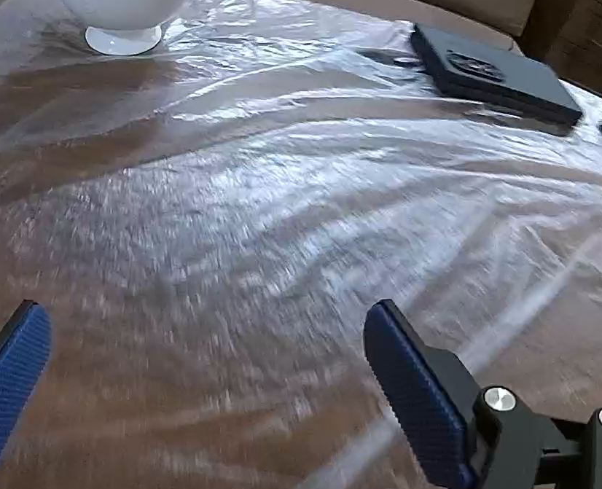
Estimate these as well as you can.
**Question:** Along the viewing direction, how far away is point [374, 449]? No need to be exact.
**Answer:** Point [374, 449] sits about 149 mm away.

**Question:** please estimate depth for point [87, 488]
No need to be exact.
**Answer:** About 113 mm from the camera.

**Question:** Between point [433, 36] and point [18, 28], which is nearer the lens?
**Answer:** The nearer one is point [18, 28].

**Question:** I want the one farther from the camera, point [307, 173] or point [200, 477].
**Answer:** point [307, 173]

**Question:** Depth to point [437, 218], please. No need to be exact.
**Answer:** Depth: 216 mm.

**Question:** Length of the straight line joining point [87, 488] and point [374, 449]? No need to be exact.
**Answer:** Approximately 97 mm.

